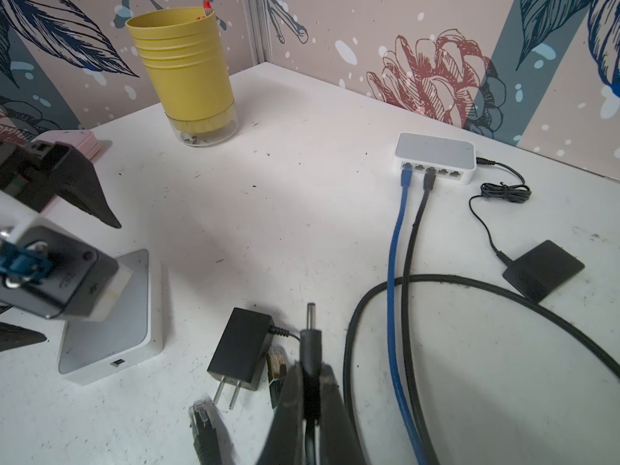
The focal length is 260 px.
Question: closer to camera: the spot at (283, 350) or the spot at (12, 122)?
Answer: The spot at (283, 350).

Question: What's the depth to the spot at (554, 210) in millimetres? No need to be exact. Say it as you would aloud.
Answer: Three hundred nine millimetres.

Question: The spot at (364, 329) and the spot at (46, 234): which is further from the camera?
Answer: The spot at (364, 329).

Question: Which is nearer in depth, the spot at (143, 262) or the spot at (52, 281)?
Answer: The spot at (52, 281).

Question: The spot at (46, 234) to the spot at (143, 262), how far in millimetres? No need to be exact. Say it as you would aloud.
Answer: One hundred forty-three millimetres.

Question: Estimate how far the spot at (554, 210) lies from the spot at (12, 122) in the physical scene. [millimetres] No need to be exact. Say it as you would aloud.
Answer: Eight hundred forty-seven millimetres.

